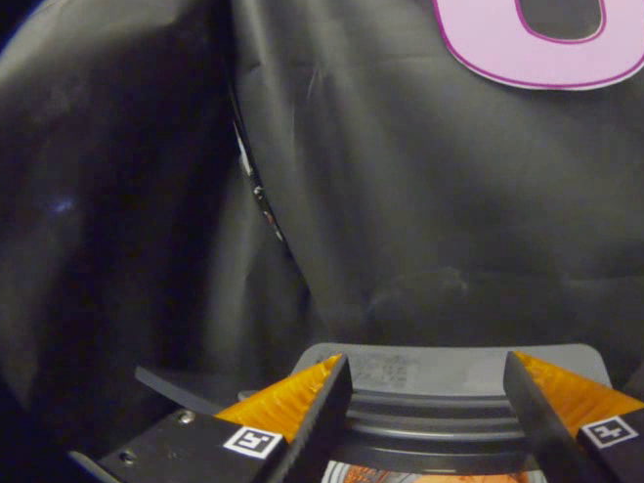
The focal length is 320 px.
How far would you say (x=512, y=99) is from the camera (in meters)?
0.205

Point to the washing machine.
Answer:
(433,374)

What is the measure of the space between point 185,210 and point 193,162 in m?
0.054

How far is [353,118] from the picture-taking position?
0.279 metres

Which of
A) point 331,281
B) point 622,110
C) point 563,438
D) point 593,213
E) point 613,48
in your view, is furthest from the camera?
point 331,281

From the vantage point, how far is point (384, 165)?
29.3cm

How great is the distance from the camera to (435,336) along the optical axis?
1.243 ft

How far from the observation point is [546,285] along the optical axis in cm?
28.2

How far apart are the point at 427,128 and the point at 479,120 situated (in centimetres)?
4.7

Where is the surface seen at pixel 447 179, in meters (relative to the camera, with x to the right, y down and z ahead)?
(0.113, -0.067, 0.274)

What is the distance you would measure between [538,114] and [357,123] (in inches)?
6.48

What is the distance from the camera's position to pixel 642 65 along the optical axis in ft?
0.386

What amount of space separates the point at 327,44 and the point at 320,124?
0.091 meters

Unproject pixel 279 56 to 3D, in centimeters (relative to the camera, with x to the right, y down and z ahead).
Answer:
(-5.8, -19.7, 26.0)

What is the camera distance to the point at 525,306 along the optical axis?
308mm

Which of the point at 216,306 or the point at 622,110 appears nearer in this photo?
the point at 622,110

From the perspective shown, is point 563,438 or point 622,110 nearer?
point 563,438

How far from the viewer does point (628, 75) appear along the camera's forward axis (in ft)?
0.433
